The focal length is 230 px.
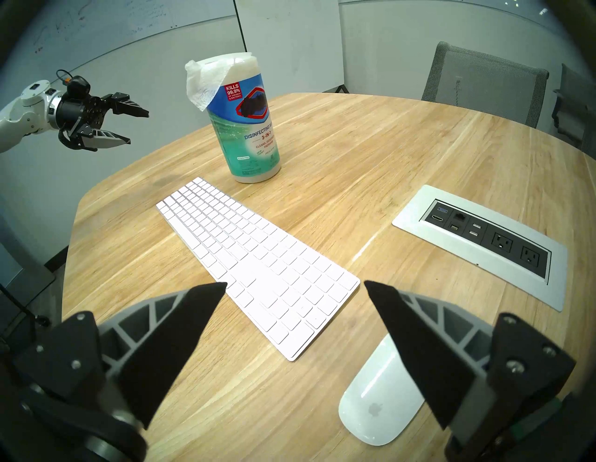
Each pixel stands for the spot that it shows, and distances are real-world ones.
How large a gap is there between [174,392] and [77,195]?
2.049 m

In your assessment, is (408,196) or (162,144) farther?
(162,144)

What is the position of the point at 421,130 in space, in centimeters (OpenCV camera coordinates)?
(31.1, -23.5, 52.2)

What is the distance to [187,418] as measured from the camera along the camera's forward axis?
0.180m

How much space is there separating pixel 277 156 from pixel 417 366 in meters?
0.433

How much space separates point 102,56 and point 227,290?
1975mm

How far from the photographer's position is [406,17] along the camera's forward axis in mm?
1703

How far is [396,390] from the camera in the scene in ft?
0.543

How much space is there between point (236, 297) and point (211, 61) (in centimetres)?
34.6

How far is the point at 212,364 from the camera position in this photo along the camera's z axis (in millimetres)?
218

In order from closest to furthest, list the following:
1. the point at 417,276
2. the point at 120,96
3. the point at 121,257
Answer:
the point at 417,276 < the point at 121,257 < the point at 120,96

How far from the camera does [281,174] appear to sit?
460 millimetres

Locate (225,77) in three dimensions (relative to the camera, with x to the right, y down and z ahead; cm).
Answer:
(-10.3, -22.1, 31.6)

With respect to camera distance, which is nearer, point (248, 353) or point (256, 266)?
point (248, 353)

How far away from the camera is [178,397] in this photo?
19.5 cm

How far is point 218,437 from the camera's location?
167 millimetres

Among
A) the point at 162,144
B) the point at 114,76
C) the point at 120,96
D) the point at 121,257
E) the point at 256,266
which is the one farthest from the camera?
the point at 162,144

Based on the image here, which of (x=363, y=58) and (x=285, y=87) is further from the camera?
(x=363, y=58)

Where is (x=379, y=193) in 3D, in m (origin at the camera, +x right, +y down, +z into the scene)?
(0.142, -0.054, 0.372)

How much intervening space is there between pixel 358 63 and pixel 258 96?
8.714 feet

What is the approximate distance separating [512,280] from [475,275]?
4.9 cm

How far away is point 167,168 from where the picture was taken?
0.592 m

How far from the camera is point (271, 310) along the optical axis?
0.248 meters
